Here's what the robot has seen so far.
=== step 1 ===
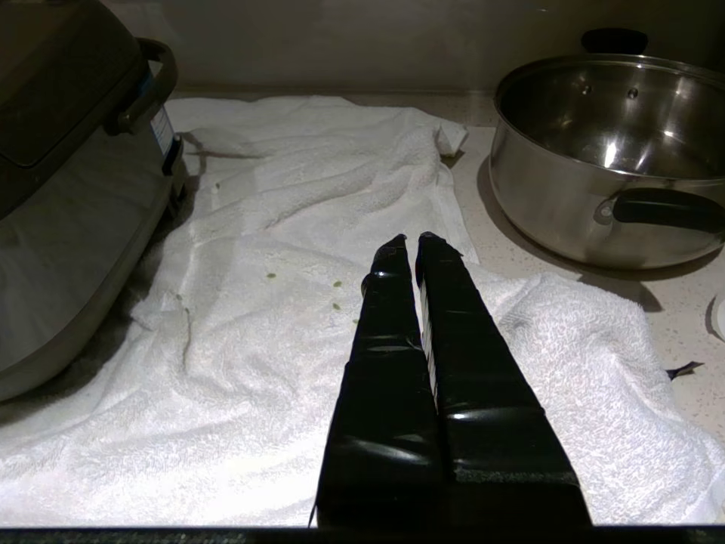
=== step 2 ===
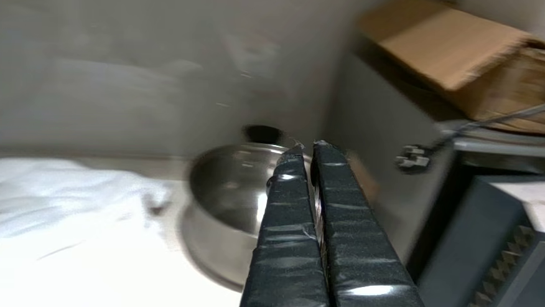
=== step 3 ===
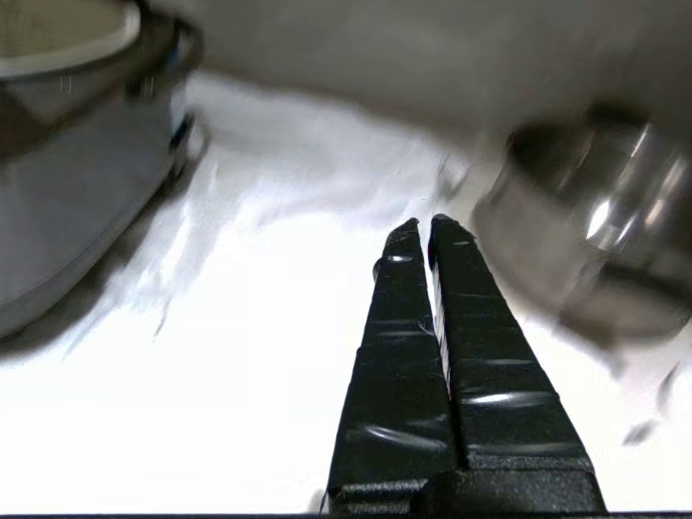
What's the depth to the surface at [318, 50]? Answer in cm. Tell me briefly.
67.4 cm, roughly.

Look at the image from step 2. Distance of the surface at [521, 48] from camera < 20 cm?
nope

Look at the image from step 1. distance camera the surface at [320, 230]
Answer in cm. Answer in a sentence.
It's about 48.2 cm away.

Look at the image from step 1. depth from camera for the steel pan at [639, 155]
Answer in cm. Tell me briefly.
51.4 cm.

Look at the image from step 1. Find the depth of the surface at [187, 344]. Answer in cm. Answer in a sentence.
That's 38.8 cm.

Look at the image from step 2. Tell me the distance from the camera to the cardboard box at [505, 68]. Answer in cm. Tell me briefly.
43.3 cm or so.

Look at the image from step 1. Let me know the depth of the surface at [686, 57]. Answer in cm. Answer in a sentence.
Its depth is about 58.2 cm.

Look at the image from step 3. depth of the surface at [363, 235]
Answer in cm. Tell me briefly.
50.1 cm.

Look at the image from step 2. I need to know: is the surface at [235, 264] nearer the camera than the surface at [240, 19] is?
yep

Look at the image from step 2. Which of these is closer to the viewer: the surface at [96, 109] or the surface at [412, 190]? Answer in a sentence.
It's the surface at [412, 190].

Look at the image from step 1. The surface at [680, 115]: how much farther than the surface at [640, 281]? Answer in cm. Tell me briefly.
by 6.8 cm

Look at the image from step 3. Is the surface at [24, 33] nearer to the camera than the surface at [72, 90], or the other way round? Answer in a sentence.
That would be the surface at [72, 90].

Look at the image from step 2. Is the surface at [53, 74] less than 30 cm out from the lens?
nope

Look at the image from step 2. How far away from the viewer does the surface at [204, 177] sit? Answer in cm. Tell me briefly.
Estimated at 62.4 cm.

